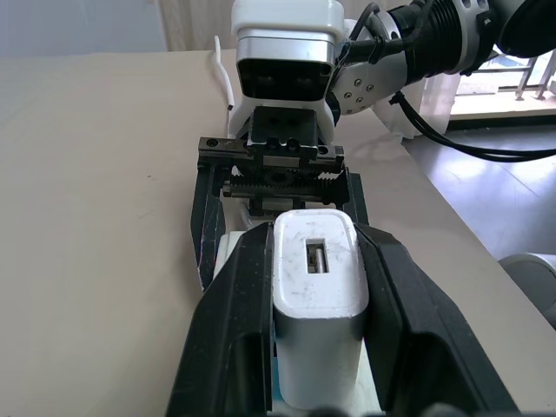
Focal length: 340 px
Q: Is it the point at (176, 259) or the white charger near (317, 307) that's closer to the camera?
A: Between the point at (176, 259) and the white charger near (317, 307), the lens is nearest to the white charger near (317, 307).
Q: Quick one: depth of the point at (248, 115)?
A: The range from the camera to the point at (248, 115) is 7.1 inches.
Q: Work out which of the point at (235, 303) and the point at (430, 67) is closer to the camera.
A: Comparing the point at (235, 303) with the point at (430, 67), the nearer to the camera is the point at (235, 303).
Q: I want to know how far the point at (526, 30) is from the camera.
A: The camera is separated from the point at (526, 30) by 8.8 inches.
